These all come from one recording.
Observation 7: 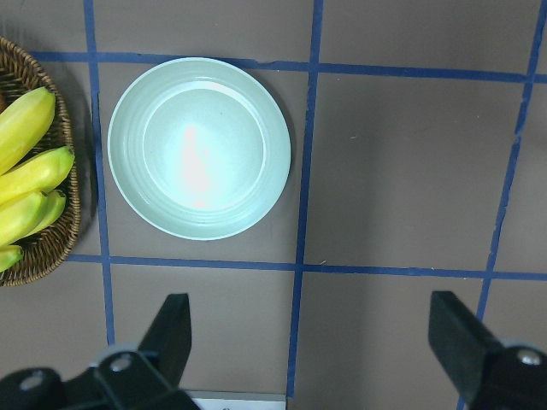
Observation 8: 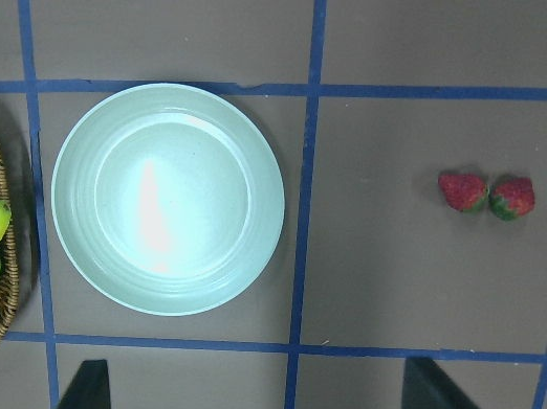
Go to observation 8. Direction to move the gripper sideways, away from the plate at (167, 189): right.
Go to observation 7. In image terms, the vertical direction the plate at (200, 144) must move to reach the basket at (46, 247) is down.
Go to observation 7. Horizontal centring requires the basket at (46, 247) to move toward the right.
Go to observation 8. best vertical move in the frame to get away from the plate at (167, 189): down
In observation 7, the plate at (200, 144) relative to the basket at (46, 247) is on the right.
